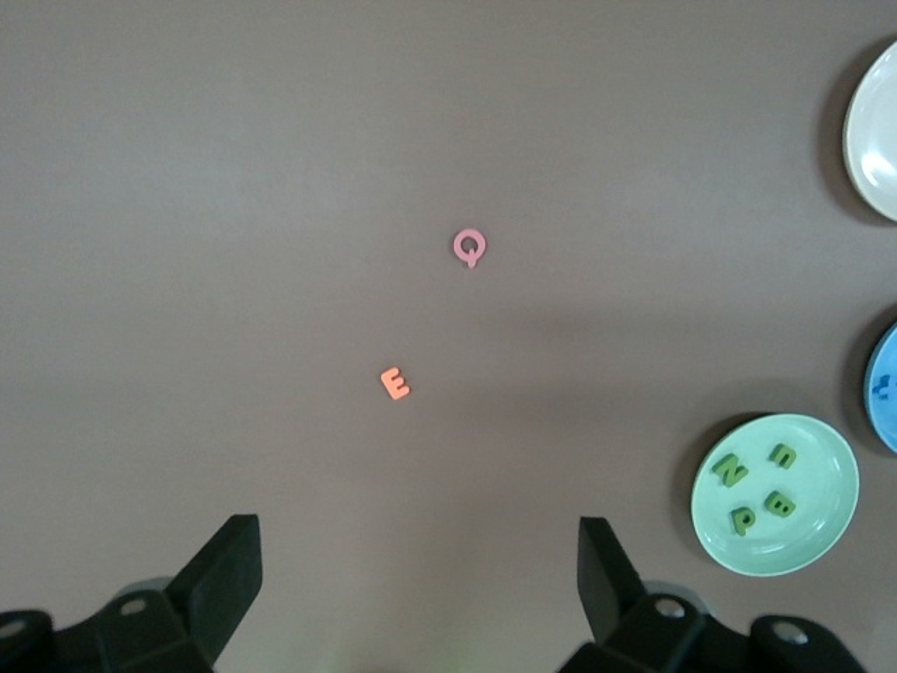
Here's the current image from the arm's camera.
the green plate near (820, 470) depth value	64 centimeters
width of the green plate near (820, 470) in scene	20 centimeters
